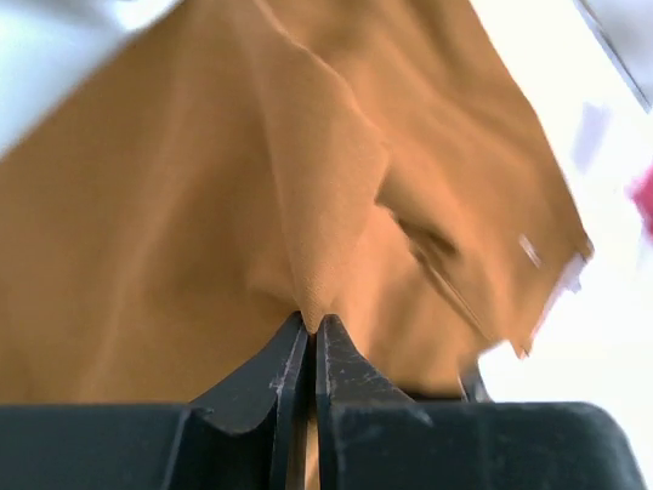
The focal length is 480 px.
The depth of the point at (39,164) is 29.5 cm.
Taking depth into account, the point at (601,192) and the point at (27,124) are 69.0 cm apart.
The range from the camera to the point at (87,174) is 29.7 cm.
